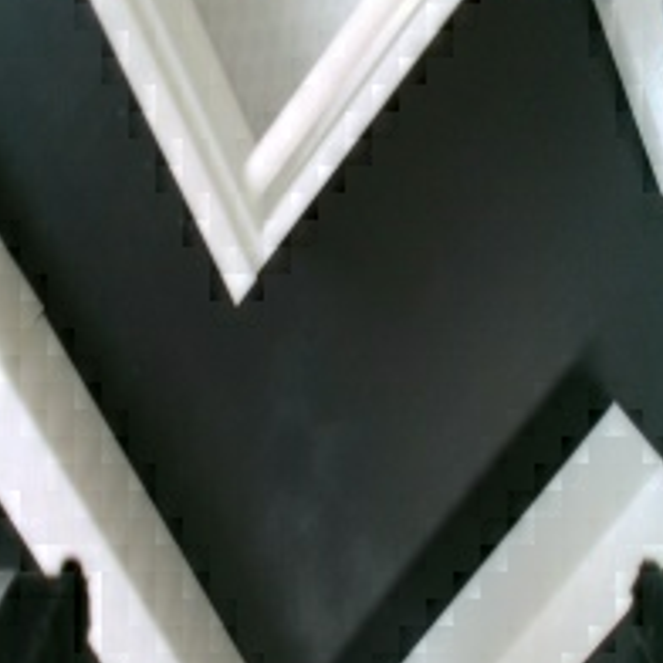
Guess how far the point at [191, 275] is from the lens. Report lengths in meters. Roughly 0.190 meters.
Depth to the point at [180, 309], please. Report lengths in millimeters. Roughly 192 millimeters.
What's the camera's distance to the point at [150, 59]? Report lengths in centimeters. Roughly 12.1 centimeters.
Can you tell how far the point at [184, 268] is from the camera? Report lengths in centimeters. Roughly 19.0 centimeters.
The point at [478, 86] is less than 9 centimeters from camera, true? No.
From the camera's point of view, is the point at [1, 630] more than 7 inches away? No.
